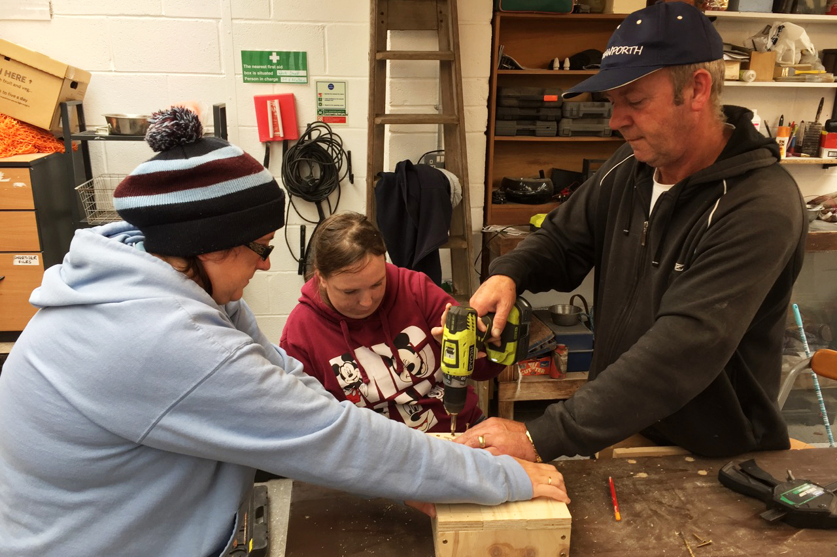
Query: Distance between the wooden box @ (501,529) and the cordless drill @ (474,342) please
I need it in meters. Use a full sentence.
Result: The 3D distance between the wooden box @ (501,529) and the cordless drill @ (474,342) comes to 0.40 meters.
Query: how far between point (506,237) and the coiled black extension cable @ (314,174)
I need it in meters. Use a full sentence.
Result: As the crow flies, point (506,237) to the coiled black extension cable @ (314,174) is 0.69 meters.
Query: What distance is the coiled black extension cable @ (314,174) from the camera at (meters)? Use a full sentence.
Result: The coiled black extension cable @ (314,174) lies at roughly 2.94 meters from the camera.
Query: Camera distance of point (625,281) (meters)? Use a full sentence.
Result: Point (625,281) sits 1.56 meters from the camera.
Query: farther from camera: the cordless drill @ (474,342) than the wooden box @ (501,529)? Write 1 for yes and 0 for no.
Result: 1
